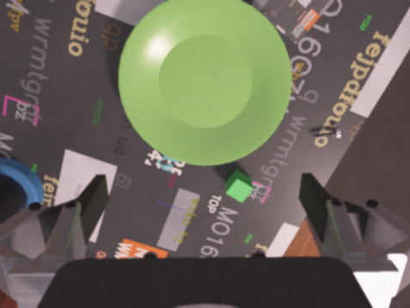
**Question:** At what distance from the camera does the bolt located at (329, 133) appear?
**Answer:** The bolt located at (329, 133) sits about 400 millimeters away.

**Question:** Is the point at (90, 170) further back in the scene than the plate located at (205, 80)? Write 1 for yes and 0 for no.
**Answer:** 1

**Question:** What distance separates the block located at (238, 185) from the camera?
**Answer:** The depth is 415 millimeters.

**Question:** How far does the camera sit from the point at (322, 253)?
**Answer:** 955 millimeters from the camera.

